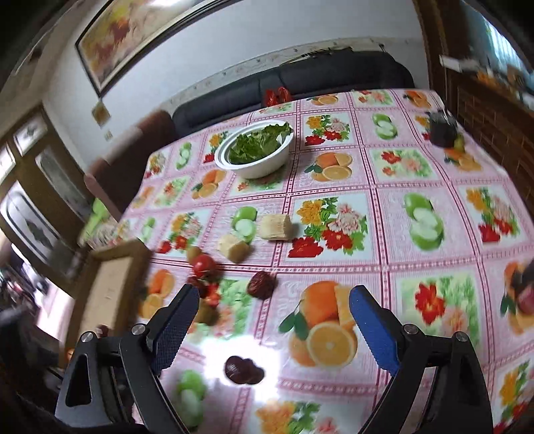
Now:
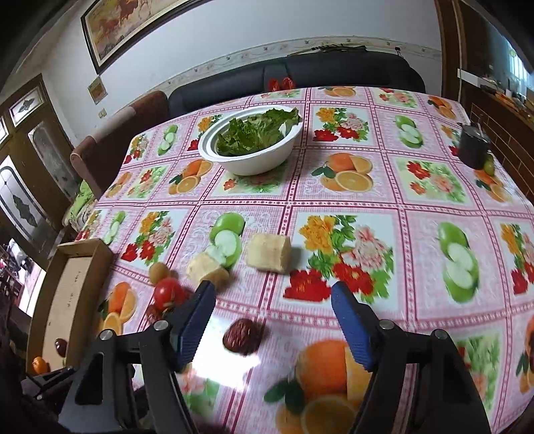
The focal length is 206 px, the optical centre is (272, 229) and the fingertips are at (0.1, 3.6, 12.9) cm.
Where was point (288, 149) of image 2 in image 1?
[285, 154]
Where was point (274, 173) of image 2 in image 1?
[276, 174]
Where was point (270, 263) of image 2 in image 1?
[277, 233]
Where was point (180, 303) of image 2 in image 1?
[215, 270]
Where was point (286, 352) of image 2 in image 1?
[292, 293]
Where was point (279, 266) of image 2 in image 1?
[283, 234]
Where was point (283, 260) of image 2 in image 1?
[285, 230]
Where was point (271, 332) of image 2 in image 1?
[281, 281]
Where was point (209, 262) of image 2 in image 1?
[233, 238]
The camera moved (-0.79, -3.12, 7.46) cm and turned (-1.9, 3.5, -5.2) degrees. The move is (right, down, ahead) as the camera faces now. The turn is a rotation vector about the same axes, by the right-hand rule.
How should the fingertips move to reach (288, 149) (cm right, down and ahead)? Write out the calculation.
In image 1: (285, 154)
Lens distortion: small
Corrected for the turn = (285, 154) rotated by (1.9, -3.5, 5.2) degrees = (280, 147)
Shift in x = 280 - 288 = -8 px, too small to triangulate
Depth by eye ≈ 24.5 cm
Right of the camera ≈ 2.0 cm
Down from the camera ≈ -10.1 cm
Offset = (right, down, depth) - fingertips = (2.0, -10.1, 24.5) - (0.1, 3.6, 12.9) = (1.9, -13.7, 11.6) cm
Would closing now pinch that exact spot? no
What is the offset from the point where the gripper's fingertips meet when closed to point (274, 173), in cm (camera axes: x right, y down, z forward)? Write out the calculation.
In image 1: (276, 174)
Lens distortion: small
Corrected for the turn = (276, 174) rotated by (1.9, -3.5, 5.2) degrees = (269, 167)
Shift in y = 167 - 173 = -6 px, too small to triangulate
Depth by eye ≈ 26.8 cm
Right of the camera ≈ 0.3 cm
Down from the camera ≈ -7.6 cm
Offset = (right, down, depth) - fingertips = (0.3, -7.6, 26.8) - (0.1, 3.6, 12.9) = (0.2, -11.2, 13.9) cm
Would closing now pinch that exact spot? no
